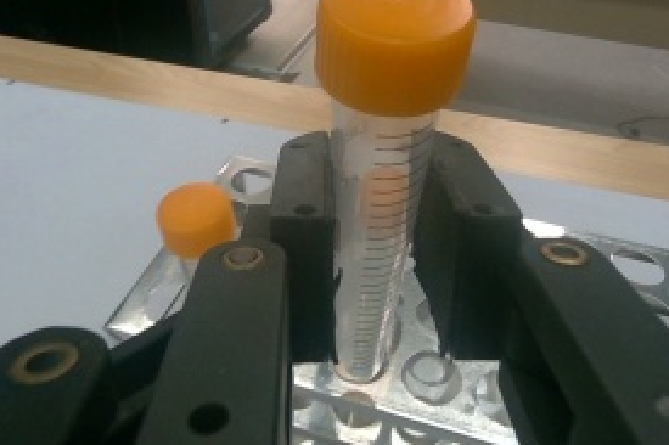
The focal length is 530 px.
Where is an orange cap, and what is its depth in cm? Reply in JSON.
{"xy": [395, 13], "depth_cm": 6.0}
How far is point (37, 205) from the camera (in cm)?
33.1
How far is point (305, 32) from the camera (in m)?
2.080
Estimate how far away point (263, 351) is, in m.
0.055
